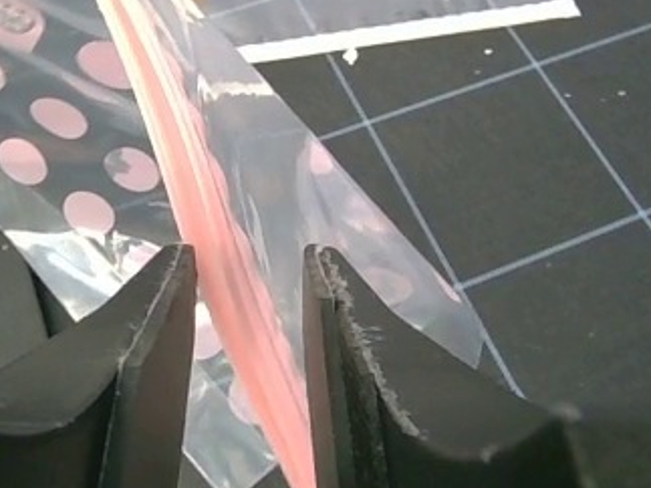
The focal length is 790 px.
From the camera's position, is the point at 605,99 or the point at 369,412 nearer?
the point at 369,412

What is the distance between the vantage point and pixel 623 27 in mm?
470

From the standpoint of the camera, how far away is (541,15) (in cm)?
47.0

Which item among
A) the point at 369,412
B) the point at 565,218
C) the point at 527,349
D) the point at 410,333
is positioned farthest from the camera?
the point at 565,218

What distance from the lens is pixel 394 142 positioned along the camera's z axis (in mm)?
427

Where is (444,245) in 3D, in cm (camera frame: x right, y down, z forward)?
(5.9, 0.0, 40.3)

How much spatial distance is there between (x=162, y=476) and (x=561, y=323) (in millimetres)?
314

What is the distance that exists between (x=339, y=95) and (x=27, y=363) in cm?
36.4

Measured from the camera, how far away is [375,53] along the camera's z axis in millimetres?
451

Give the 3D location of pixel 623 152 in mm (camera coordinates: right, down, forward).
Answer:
(159, -50, 433)

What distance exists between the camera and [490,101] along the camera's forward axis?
1.449 ft

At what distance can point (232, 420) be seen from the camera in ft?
1.18

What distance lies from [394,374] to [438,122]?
35.9cm

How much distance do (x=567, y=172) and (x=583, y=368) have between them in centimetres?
10.5

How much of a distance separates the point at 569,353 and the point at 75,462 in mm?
353

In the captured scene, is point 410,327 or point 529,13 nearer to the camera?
point 410,327

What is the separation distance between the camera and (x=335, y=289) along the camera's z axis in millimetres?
119

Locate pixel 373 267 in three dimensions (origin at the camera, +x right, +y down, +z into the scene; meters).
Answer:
(0.023, 0.011, 0.390)

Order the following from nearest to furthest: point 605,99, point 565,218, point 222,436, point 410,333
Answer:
point 410,333 → point 222,436 → point 565,218 → point 605,99

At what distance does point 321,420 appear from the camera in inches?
4.52

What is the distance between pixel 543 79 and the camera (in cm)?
45.0

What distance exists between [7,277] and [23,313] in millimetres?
22

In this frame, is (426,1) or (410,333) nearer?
(410,333)
